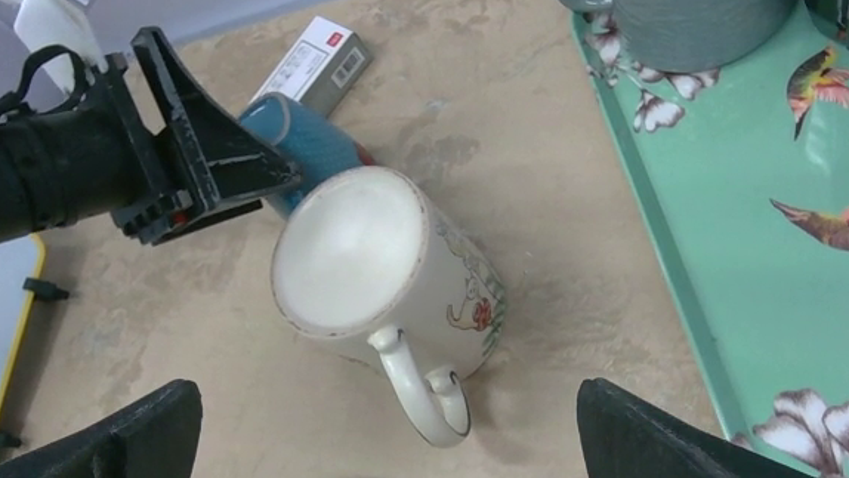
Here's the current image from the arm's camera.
Where, right or left, would the green tray at (x=829, y=330) be in a top-bottom flipped copy of the picture?
=> right
In the camera view, is neither 'the gripper is right of the blue mug at (x=275, y=119)' nor 'the blue mug at (x=275, y=119) is left of the gripper' false?
=> yes
